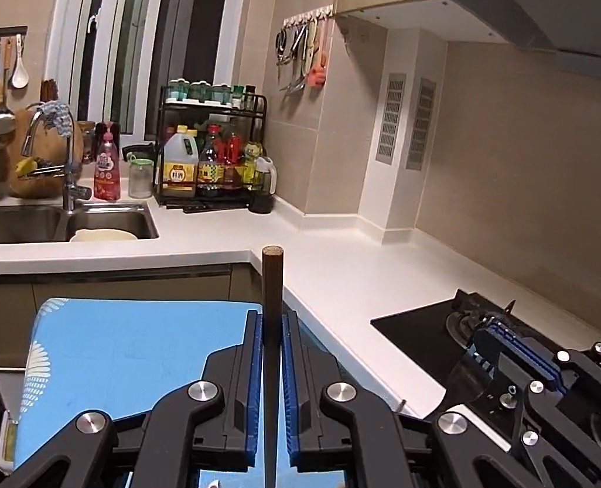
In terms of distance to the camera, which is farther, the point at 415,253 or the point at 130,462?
the point at 415,253

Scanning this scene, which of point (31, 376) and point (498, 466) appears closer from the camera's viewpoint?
point (498, 466)

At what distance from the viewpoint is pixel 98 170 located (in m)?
1.129

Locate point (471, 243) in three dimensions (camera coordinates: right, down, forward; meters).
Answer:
(0.528, 0.002, 1.022)

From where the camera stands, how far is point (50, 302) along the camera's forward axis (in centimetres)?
62.5

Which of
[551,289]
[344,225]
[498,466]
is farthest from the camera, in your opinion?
[344,225]

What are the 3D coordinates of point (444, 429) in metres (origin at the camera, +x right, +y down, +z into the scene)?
(0.032, 0.041, 0.067)

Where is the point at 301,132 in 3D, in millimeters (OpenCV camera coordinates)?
(8, -364, 1143)

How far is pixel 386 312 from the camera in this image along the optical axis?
76.2cm

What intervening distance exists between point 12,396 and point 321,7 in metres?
1.539

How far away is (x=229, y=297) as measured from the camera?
0.987 meters

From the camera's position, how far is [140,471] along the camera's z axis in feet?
0.171

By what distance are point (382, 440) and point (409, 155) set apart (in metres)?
1.126

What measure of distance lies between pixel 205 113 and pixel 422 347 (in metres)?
1.086

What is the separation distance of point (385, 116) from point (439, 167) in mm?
243

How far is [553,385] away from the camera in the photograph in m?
0.131

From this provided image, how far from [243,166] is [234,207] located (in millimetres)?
168

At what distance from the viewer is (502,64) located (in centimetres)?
84.8

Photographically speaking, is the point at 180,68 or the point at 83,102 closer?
the point at 83,102

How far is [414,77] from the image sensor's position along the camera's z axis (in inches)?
39.04

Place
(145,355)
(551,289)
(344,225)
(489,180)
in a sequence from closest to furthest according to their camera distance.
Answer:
(145,355), (551,289), (489,180), (344,225)

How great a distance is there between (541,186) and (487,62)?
1.339ft

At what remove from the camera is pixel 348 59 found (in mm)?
1012
